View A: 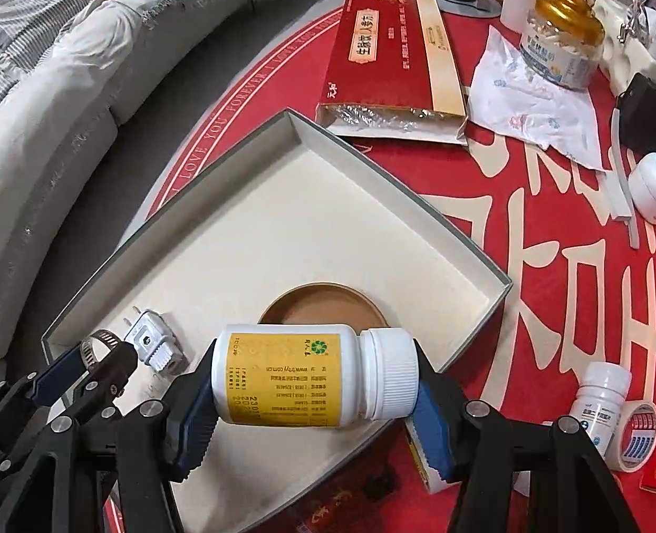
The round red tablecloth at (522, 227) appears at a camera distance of 21 centimeters.
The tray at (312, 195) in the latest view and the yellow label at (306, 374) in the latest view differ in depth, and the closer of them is the yellow label.
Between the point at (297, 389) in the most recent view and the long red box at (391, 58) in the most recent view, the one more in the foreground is the point at (297, 389) in the most recent view.
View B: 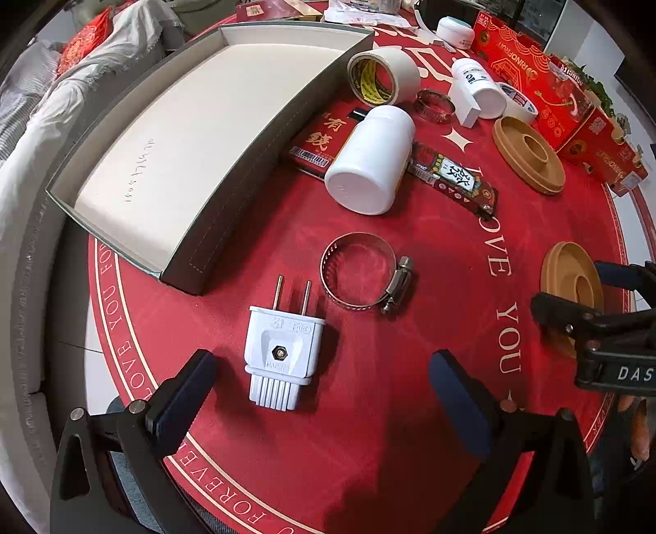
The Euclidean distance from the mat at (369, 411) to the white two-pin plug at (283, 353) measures 4 centimeters.
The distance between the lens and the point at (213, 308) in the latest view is 11 centimeters.
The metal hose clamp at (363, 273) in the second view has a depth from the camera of 11 centimeters.
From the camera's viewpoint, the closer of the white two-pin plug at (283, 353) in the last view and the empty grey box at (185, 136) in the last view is the white two-pin plug.
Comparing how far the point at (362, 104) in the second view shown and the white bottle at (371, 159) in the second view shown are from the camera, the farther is the point at (362, 104) in the second view shown.
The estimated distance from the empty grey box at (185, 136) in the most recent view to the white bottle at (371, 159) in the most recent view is 13 centimeters.
